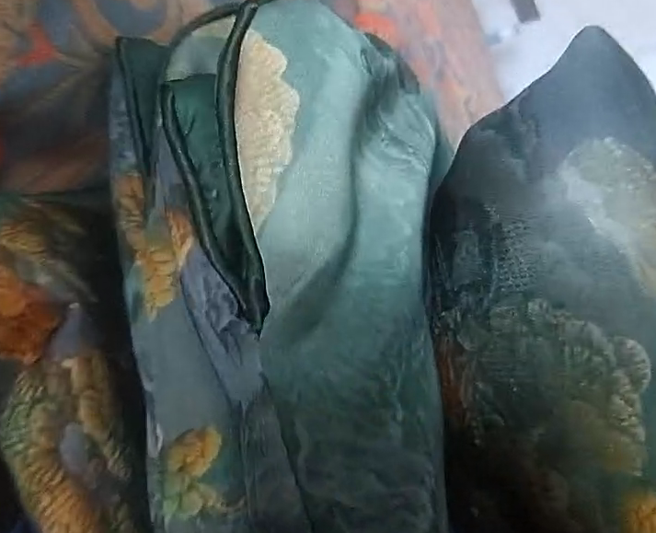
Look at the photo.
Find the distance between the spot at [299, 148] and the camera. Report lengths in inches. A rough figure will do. The distance from the camera to the spot at [299, 148] is 4 inches.
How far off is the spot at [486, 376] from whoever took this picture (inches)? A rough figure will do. The depth of the spot at [486, 376] is 4 inches.
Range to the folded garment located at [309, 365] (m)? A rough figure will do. The camera sees the folded garment located at [309, 365] at a depth of 0.09 meters.
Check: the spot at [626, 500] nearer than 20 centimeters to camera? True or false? true
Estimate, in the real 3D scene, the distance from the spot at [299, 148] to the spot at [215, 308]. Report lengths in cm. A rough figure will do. The real-world distance between the spot at [299, 148] and the spot at [215, 308] is approximately 3 centimeters.
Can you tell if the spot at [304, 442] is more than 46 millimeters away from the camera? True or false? true
